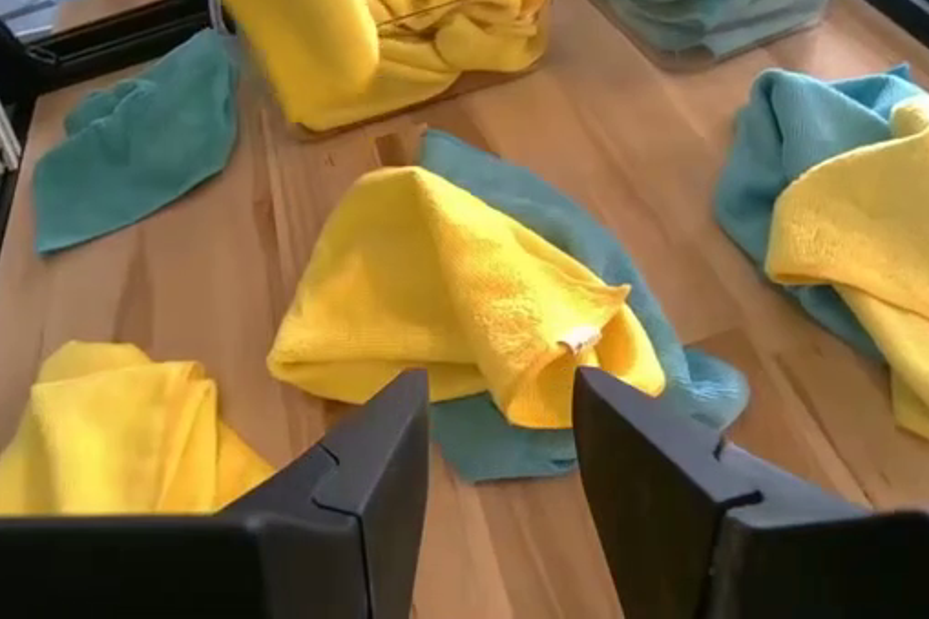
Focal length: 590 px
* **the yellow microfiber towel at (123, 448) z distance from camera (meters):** 0.322
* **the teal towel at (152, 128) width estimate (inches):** 7.4
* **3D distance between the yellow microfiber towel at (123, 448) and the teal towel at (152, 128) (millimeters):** 283
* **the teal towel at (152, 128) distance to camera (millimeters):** 487
